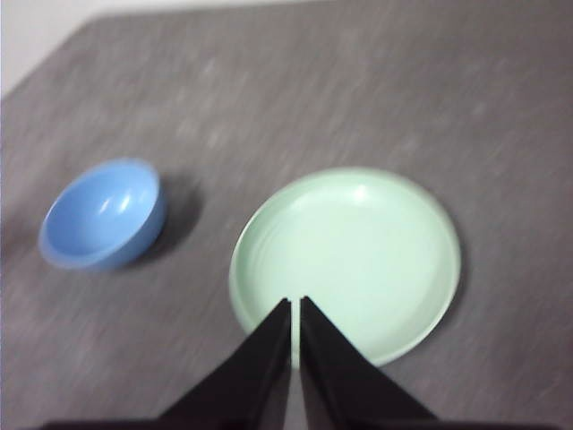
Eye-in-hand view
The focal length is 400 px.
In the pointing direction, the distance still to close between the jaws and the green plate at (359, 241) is 24.9 centimetres.
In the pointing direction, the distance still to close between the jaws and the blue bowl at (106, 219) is 34.0 centimetres.
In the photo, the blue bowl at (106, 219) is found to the left of the gripper.
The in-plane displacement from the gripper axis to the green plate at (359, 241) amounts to 6.3 centimetres to the right and 9.4 centimetres down.
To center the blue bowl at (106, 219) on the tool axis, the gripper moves 22.2 centimetres to the left and 10.7 centimetres down.
